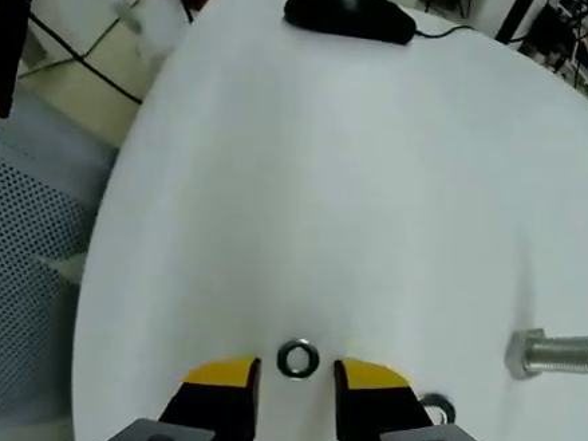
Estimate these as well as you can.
Q1. Before I do anything, I need to know how wide the small washer at (299, 358) is. In cm, please. Format: JSON
A1. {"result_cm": 1.9}

